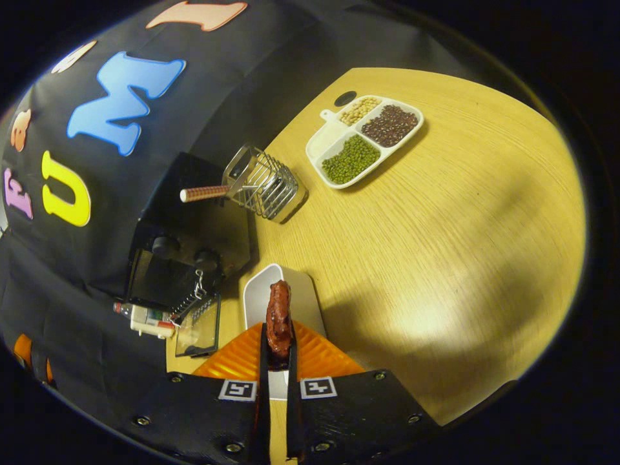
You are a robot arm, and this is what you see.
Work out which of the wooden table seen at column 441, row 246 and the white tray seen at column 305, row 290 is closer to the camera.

The wooden table

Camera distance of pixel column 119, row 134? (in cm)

31.1cm

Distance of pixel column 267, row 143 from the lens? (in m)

0.482m

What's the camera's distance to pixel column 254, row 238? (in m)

0.347m

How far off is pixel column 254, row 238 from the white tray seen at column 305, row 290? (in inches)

7.2in

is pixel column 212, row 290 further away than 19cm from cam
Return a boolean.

True

